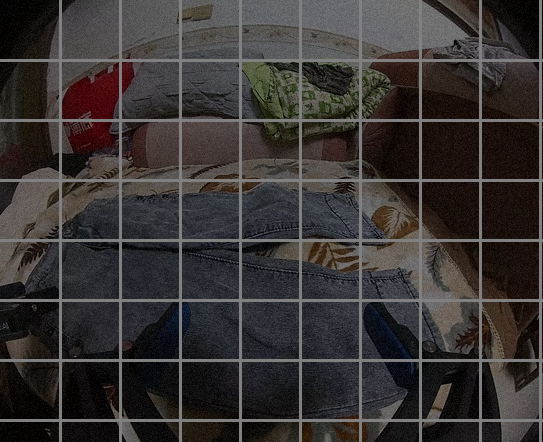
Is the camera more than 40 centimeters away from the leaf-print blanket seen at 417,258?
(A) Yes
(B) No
(B) No
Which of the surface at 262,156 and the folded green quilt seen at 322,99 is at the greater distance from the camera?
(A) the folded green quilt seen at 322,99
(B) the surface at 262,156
(B) the surface at 262,156
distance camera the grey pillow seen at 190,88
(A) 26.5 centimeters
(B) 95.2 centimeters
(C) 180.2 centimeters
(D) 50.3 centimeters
(D) 50.3 centimeters
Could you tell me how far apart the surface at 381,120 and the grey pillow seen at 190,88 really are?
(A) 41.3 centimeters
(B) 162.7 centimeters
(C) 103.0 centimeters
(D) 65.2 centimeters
(D) 65.2 centimeters
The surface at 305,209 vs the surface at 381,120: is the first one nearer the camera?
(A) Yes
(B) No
(A) Yes
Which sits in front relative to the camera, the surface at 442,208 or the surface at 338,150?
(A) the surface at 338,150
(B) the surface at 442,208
(B) the surface at 442,208
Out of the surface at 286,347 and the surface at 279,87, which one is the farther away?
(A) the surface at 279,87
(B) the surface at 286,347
(A) the surface at 279,87
